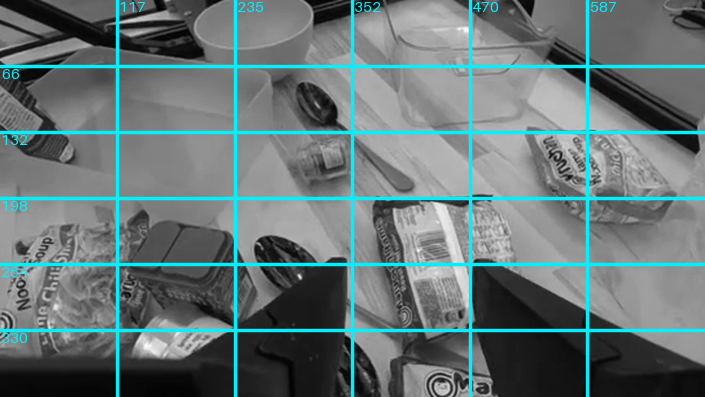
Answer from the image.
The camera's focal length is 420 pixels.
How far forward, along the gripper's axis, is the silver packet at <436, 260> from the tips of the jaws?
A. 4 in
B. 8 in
B.
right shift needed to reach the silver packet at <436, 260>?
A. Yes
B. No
A.
